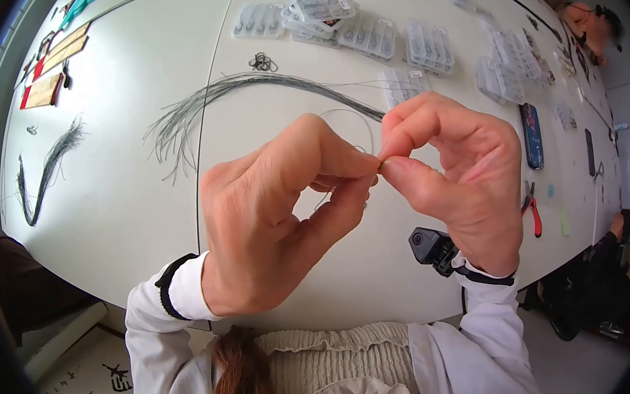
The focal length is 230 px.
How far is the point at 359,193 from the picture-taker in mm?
99

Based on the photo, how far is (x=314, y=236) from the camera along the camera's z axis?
100 millimetres

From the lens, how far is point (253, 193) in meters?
0.072

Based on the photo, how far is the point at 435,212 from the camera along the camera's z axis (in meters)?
0.089

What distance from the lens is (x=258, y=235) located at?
0.076 metres

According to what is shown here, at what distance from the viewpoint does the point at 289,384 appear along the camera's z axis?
153 millimetres

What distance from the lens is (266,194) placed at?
7.2cm

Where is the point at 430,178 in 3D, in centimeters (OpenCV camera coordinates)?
(4.7, -0.7, 8.6)

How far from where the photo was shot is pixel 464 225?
0.089 meters

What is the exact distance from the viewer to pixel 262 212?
7.3 cm
